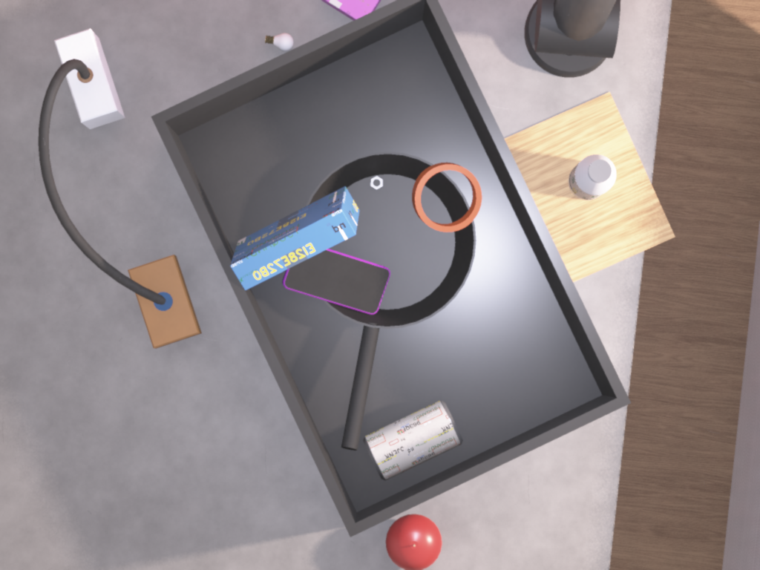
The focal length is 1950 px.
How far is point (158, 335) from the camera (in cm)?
263.7
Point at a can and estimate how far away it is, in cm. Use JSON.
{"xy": [413, 440], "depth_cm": 260.1}
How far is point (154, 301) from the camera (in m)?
2.628
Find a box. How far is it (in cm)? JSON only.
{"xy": [295, 238], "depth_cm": 247.8}
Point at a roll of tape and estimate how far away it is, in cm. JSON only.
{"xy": [470, 211], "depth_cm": 261.6}
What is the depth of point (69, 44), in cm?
260.2
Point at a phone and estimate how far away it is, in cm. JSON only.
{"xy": [340, 280], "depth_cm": 262.4}
